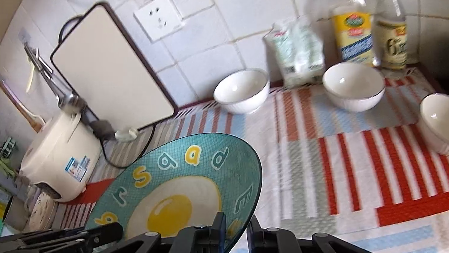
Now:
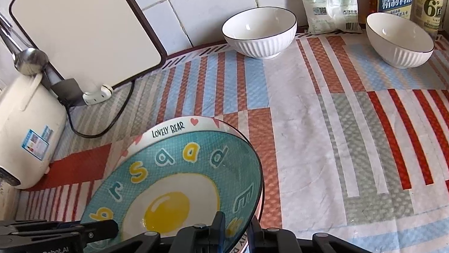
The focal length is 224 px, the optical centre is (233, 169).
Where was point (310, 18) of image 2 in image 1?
[284, 76]
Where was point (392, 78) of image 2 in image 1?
[344, 123]
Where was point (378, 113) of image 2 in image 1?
[322, 155]
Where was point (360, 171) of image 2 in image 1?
[296, 200]
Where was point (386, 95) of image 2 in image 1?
[333, 139]
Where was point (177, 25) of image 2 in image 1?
[185, 83]
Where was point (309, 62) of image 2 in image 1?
[278, 115]
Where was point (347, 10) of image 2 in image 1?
[312, 65]
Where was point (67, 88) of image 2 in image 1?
[102, 126]
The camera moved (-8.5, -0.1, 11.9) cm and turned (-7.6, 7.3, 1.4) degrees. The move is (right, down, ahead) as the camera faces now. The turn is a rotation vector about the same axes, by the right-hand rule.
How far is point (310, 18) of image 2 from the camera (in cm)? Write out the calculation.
In image 1: (284, 76)
Lens distortion: too large to triangulate
Depth by eye ≈ 30.4 cm
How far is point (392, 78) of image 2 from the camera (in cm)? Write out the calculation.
In image 1: (344, 123)
Lens distortion: too large to triangulate
Depth by eye ≈ 24.7 cm
